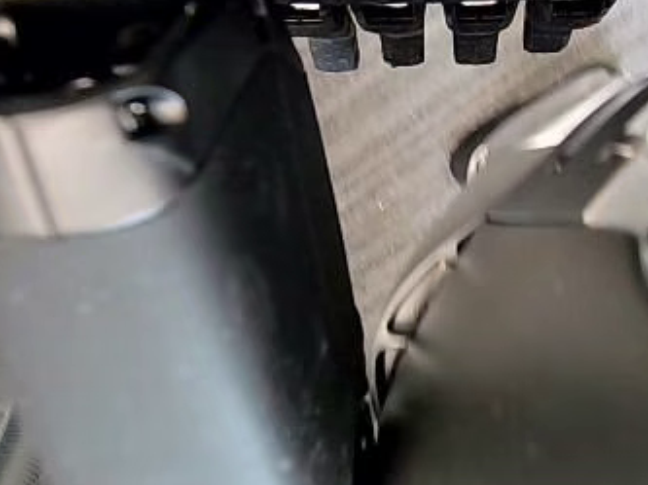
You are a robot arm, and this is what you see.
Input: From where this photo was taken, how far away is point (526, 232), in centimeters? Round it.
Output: 8 cm
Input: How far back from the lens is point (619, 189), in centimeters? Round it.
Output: 9 cm
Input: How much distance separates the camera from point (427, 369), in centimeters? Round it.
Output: 8 cm
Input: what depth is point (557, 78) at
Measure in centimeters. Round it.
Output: 55 cm
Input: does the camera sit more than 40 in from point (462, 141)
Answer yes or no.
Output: no
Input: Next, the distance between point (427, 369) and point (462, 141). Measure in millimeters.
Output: 549 mm
